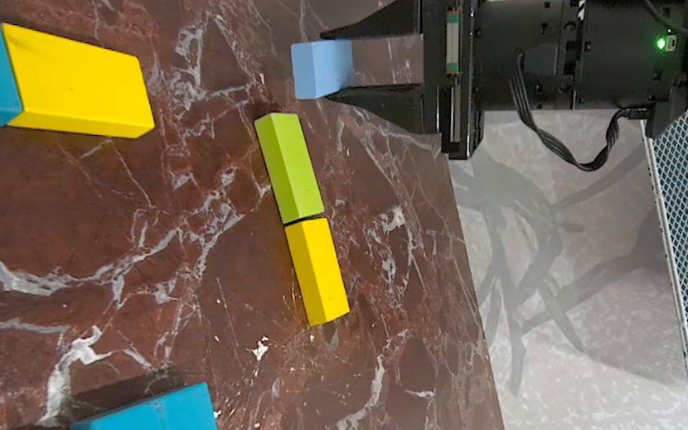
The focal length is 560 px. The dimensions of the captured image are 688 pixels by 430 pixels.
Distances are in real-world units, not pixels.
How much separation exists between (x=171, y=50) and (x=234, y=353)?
0.495 ft

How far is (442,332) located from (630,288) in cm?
27.2

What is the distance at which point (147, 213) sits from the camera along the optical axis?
263 mm

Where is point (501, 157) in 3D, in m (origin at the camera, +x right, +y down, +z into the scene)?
(0.202, -0.062, 0.728)

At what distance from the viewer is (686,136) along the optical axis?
0.551 metres

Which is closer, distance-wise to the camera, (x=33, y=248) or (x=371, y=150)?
(x=33, y=248)

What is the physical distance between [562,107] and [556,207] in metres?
0.397

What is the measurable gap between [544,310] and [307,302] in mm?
455

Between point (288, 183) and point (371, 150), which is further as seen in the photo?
point (371, 150)

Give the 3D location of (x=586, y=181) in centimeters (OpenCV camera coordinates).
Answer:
(29.1, -3.2, 67.9)

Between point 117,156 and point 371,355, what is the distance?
0.228m

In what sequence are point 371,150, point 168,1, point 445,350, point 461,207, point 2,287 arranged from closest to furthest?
point 2,287
point 168,1
point 371,150
point 445,350
point 461,207

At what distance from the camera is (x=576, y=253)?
682mm

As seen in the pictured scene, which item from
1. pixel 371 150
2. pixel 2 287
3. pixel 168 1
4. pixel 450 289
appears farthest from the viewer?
pixel 450 289

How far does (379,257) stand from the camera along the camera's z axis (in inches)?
18.09

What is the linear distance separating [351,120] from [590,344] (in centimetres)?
42.3

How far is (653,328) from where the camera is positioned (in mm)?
640

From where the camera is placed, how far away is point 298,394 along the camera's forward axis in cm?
32.1

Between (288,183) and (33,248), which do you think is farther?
(288,183)

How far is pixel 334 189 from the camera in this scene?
16.60 inches

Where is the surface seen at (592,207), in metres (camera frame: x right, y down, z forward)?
(0.299, -0.004, 0.675)

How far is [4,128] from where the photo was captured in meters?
0.217

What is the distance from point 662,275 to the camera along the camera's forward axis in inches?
25.07
